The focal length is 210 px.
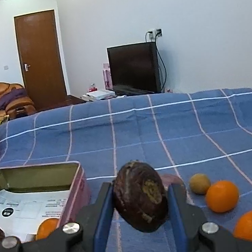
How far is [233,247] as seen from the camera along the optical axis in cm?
5.9

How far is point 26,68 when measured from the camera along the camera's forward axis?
3780 millimetres

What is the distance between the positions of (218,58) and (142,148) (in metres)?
1.15

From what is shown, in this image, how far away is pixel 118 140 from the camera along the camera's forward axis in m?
0.40

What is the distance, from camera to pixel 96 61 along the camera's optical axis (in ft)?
9.31

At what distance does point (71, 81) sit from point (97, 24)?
1.85 metres

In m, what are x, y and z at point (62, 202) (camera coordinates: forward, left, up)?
(0.254, 0.085, -0.099)

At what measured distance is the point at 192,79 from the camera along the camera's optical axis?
1496 millimetres

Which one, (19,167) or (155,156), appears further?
(155,156)

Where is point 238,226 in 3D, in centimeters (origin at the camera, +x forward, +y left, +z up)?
(14.8, -9.8, -8.8)

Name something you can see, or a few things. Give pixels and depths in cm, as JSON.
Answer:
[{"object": "dark brown wrinkly fruit", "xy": [140, 200], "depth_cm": 10.2}, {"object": "blue checked cloth", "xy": [146, 135], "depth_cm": 40.1}]

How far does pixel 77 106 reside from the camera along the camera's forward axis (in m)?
0.47

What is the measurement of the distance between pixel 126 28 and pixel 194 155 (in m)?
2.00

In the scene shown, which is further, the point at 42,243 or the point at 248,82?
the point at 248,82

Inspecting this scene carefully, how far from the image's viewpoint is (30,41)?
12.096 ft

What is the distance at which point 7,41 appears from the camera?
3.41 m

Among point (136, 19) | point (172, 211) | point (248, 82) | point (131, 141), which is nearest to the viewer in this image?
point (172, 211)

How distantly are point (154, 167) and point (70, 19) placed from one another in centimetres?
370.2
